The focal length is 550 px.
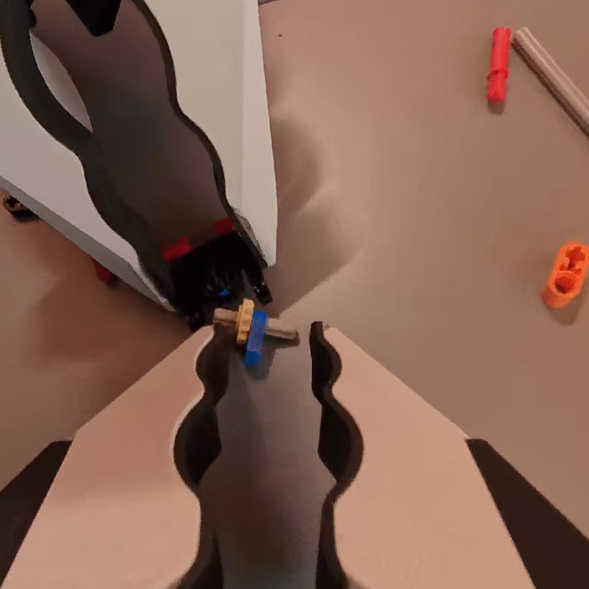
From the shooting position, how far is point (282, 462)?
0.476 ft

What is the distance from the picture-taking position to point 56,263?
0.585ft

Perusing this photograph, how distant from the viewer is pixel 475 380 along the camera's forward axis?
147mm

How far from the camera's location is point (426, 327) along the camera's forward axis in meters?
0.154

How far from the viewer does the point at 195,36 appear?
0.409 feet

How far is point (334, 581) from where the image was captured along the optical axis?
6.7 centimetres

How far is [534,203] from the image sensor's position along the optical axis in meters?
0.164

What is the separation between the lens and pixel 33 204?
13.6 cm
